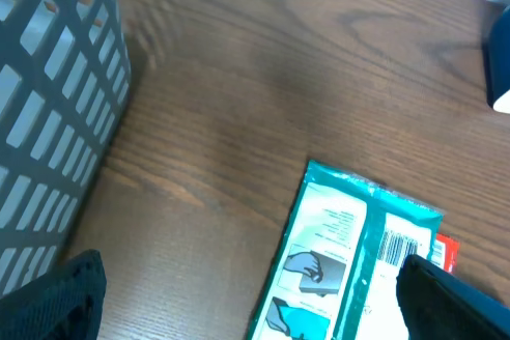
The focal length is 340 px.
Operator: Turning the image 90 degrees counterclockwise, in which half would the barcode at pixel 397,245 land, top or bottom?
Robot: top
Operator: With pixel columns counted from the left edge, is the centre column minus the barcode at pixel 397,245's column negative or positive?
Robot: negative
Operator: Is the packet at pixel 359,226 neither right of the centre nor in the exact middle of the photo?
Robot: no
